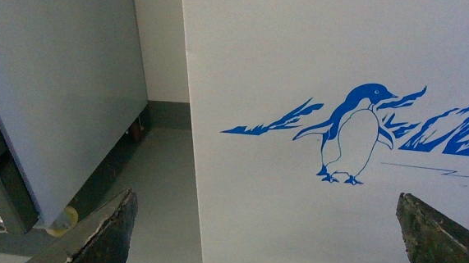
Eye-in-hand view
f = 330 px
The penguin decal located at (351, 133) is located 11 inches from the end effector's fingertips.
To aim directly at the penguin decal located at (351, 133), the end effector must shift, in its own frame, down.
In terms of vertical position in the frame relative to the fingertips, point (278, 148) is further up.
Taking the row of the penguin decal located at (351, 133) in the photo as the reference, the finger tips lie below it.
